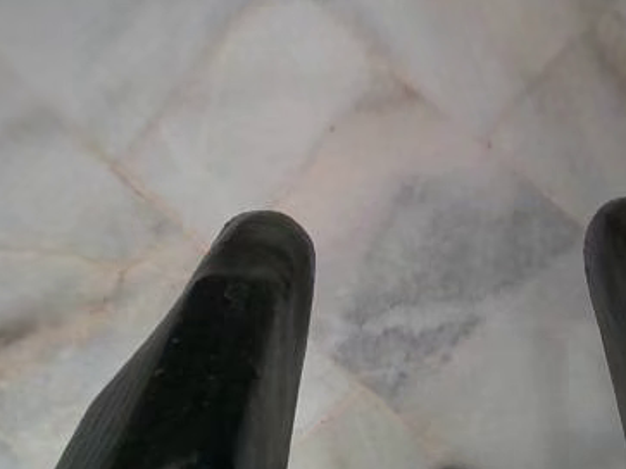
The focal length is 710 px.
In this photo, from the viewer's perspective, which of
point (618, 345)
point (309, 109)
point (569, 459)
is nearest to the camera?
point (618, 345)

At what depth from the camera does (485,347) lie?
24.58 inches

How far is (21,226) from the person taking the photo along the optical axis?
683 mm

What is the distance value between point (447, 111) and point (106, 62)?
0.333 metres

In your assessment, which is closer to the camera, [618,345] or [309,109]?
[618,345]

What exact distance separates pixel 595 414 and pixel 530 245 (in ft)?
0.527

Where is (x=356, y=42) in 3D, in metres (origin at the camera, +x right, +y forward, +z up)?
(0.042, 0.684, 0.189)

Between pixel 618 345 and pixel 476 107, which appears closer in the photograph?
pixel 618 345

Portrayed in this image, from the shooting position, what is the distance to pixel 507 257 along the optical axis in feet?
2.084

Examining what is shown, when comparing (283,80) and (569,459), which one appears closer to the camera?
(569,459)

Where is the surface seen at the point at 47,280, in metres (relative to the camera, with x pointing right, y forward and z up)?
(-0.237, 0.672, -0.040)

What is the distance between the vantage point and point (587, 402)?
1.993ft

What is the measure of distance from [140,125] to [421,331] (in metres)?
0.328

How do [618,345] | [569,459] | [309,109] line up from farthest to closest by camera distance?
[309,109]
[569,459]
[618,345]

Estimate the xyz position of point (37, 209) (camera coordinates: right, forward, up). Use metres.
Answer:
(-0.251, 0.685, 0.024)

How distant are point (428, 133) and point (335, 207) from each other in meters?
0.114

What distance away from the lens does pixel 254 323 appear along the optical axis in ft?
0.229

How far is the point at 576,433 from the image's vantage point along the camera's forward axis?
0.604 m

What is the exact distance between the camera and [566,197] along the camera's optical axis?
0.639 meters

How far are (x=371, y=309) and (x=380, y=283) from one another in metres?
0.025

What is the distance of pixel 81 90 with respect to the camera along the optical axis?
701 millimetres

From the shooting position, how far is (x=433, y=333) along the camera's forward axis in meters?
0.631

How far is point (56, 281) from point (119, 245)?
64 millimetres
